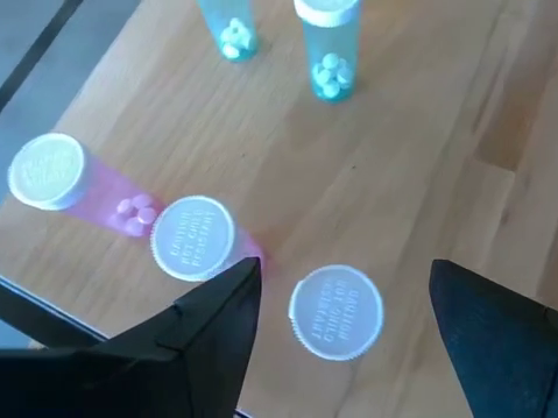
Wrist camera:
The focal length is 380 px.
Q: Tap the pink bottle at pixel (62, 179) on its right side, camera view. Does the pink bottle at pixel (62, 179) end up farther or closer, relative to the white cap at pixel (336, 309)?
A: farther
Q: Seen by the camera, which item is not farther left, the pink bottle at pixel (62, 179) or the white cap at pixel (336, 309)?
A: the white cap
